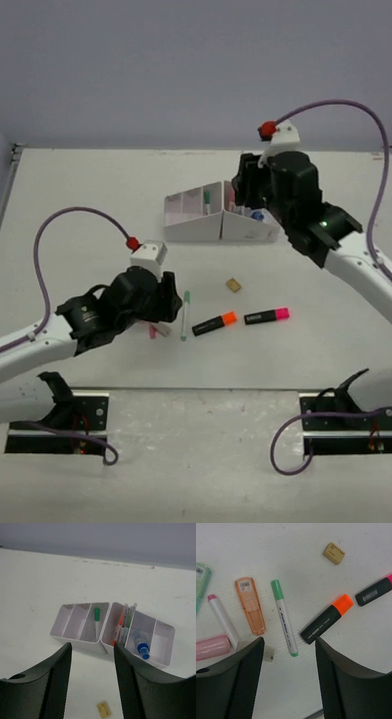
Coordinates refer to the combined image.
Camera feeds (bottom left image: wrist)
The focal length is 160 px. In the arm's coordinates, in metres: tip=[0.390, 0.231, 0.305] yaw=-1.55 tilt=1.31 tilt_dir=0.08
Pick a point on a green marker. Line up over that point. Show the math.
Green marker: at (96, 619)
Where the gripper would land: (116, 676)
Error right in the image: about -0.032 m
Error up in the image: about 0.123 m
Image right, in the arm's axes = (cos(yaw), sin(yaw)) = (cos(-1.55), sin(-1.55)) = (0.021, -1.000)
Image up, in the arm's axes = (-sin(yaw), cos(yaw)) = (1.000, 0.021)
Move = error right * image right + error up * image up = -0.032 * (0.021, -1.000) + 0.123 * (1.000, 0.021) = (0.122, 0.035) m
New position = tip + move = (0.390, 0.231) + (0.122, 0.035) = (0.512, 0.266) m
Length of the move = sqrt(0.122^2 + 0.035^2) = 0.127 m
Lined up before moving (within 0.02 m)? 0.127 >= 0.02, so no
